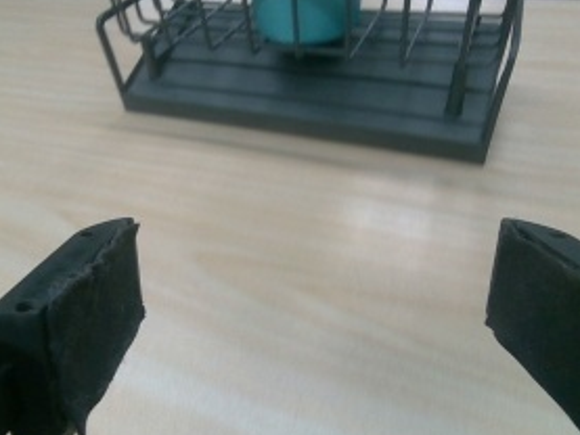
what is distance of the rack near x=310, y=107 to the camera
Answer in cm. 26.3 cm.
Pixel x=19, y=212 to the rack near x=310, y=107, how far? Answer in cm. I get 17.3 cm.
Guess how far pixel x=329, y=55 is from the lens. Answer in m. Roughly 0.279 m from the viewpoint.
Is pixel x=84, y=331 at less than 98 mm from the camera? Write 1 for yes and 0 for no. 1
